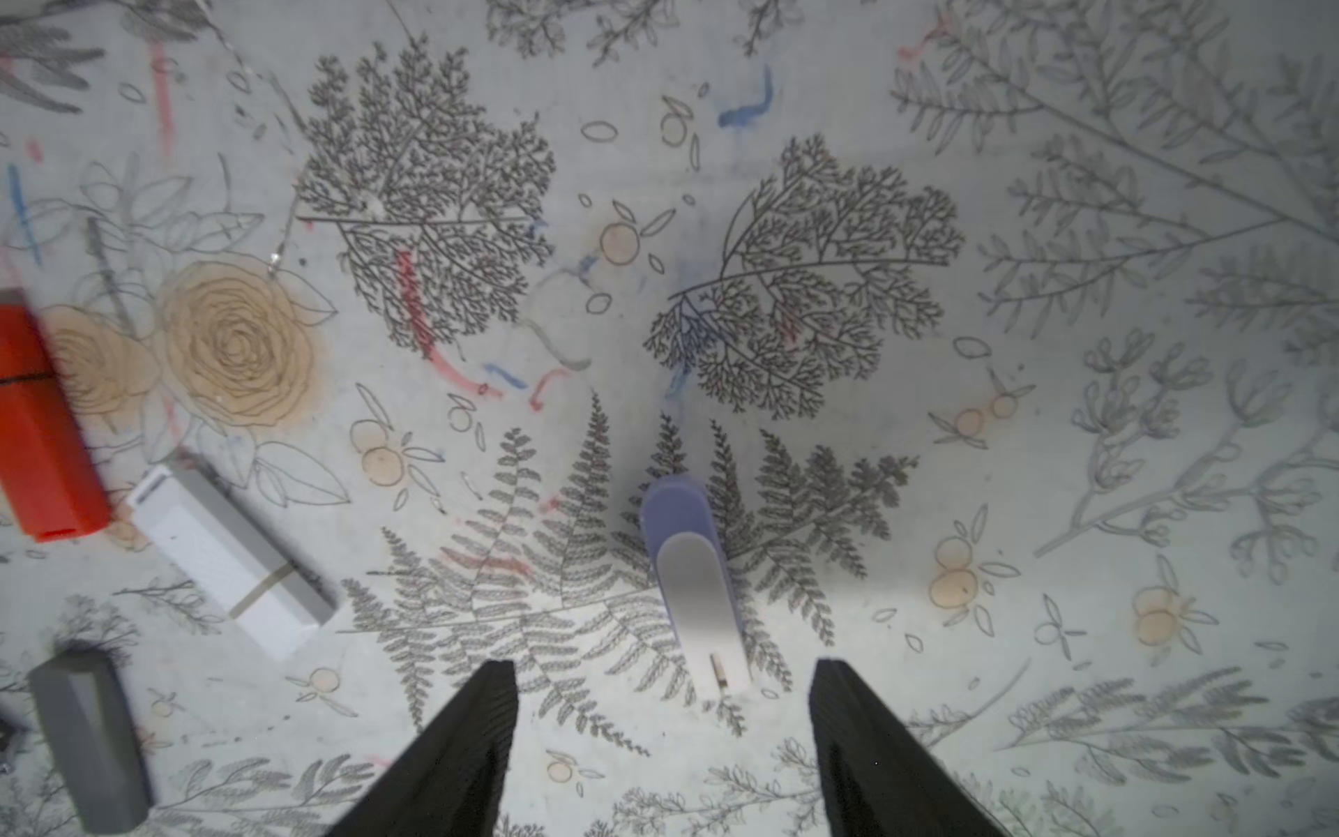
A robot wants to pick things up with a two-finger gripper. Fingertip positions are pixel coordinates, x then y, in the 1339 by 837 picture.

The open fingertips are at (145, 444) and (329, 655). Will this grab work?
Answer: Yes

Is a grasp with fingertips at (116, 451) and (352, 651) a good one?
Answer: Yes

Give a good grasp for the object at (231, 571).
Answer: [[195, 598], [287, 508]]

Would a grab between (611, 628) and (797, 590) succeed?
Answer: Yes

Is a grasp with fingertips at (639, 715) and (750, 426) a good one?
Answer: No

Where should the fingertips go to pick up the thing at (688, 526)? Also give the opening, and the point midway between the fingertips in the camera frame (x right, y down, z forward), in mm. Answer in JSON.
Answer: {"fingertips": [[625, 599], [768, 560]], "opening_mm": 40, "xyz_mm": [9, 41, 126]}

